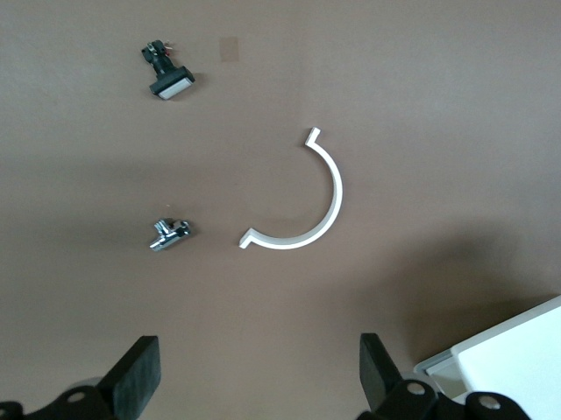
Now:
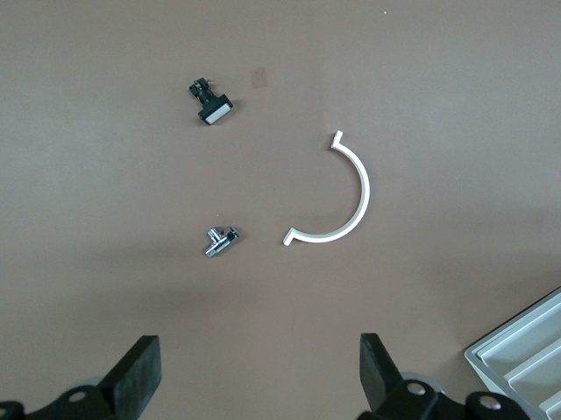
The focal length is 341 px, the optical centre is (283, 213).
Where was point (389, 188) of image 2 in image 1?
[364, 197]
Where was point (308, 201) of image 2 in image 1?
[272, 201]
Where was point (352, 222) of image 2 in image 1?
[318, 231]
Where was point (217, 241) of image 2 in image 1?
[165, 235]
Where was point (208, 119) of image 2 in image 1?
[162, 94]
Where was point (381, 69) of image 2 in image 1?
[375, 59]
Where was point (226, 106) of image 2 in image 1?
[186, 81]
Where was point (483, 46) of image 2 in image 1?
[494, 48]
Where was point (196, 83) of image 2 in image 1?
[151, 46]
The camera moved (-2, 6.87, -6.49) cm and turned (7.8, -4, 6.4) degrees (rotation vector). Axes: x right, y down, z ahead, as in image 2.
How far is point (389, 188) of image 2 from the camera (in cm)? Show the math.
Match in image 1: (364, 197)
Lens distortion: small
Without the rotation = (364, 197) rotated by (-7.8, 4, -6.4) degrees = (390, 233)
Disparity in y = 233 − 188 = 45 px
Pixels from centre = 233 − 213 = 20 px
Depth = (focal length × move down − pixels from centre × move ahead) / disparity = (341 × 6.87 − 20 × (-6.49)) / 45 = (2342.67 − (-129.8)) / 45 = 2472.47 / 45 = 54.9 cm
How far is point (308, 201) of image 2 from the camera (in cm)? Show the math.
Match in image 1: (272, 201)
Lens distortion: small
Without the rotation = (272, 201) rotated by (-7.8, 4, -6.4) degrees = (297, 247)
Disparity in y = 247 − 201 = 46 px
Pixels from centre = 247 − 213 = 34 px
Depth = (focal length × move down − pixels from centre × move ahead) / disparity = (341 × 6.87 − 34 × (-6.49)) / 46 = (2342.67 − (-220.66)) / 46 = 2563.33 / 46 = 55.7 cm
